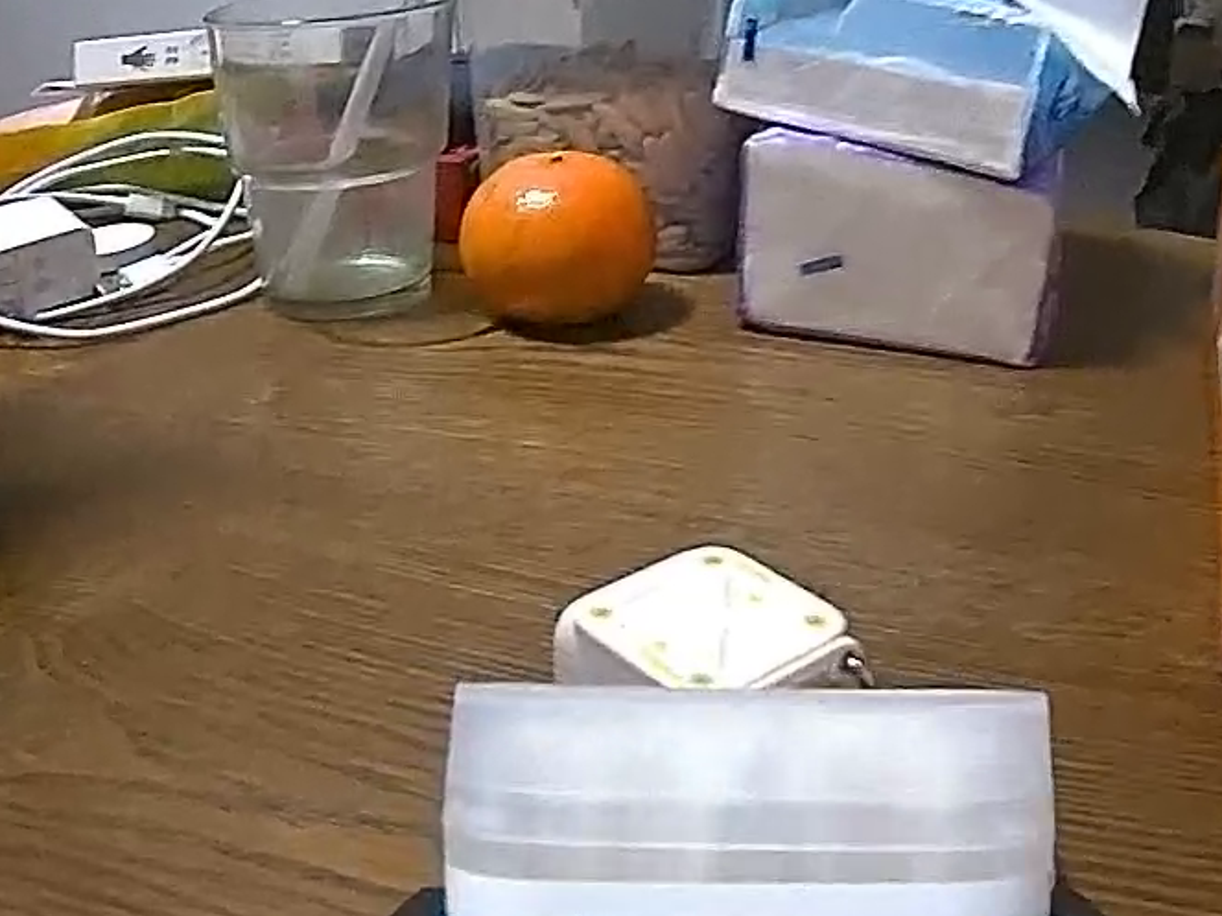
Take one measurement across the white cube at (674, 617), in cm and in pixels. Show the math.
True span: about 5.2 cm
Edge pixels: (559, 617), (845, 617)
Span in pixels = 845 - 559 = 286 px
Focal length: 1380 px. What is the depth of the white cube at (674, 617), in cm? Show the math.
Distance from the camera = focal length * true span / span in pixels = 1380 * 5.2 / 286 = 25.1 cm
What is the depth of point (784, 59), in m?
0.410
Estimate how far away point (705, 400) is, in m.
0.404
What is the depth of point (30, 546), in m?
0.325
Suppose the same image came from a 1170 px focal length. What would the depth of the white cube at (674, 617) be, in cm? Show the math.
Distance from the camera = focal length * true span / span in pixels = 1170 * 5.2 / 286 = 21.3 cm
